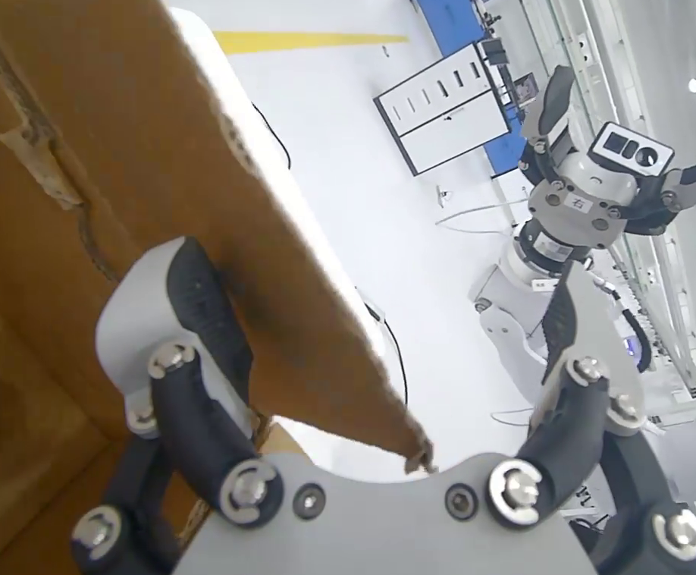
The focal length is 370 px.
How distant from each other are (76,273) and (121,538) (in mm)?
161

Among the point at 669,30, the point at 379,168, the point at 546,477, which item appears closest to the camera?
the point at 546,477

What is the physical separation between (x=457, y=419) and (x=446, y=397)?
6.56 inches

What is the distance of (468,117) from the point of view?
2.513 m

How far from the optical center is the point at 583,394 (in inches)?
2.98

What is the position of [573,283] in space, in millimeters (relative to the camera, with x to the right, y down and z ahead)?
(68, -1, 104)

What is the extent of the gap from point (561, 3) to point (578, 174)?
6741 millimetres

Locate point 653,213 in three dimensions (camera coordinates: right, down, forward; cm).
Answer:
(21.2, -5.0, 22.4)

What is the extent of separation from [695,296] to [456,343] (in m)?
6.124

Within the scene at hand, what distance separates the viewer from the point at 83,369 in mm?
241

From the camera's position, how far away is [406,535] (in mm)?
57

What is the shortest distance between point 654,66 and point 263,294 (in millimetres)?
7346

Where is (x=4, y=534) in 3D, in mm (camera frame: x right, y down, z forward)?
(-198, 142, 222)

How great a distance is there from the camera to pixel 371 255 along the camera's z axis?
1.973m

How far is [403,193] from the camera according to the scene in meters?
2.623

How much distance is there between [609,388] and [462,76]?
284.7 centimetres

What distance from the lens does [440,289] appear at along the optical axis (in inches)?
105.60

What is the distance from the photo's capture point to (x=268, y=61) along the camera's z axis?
166.4 centimetres

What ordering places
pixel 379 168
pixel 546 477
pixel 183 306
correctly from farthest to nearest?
pixel 379 168 → pixel 183 306 → pixel 546 477

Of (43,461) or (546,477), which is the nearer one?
(546,477)

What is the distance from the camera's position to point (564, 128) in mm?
246

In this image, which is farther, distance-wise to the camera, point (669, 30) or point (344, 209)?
point (669, 30)

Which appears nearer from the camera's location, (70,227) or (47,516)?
(70,227)
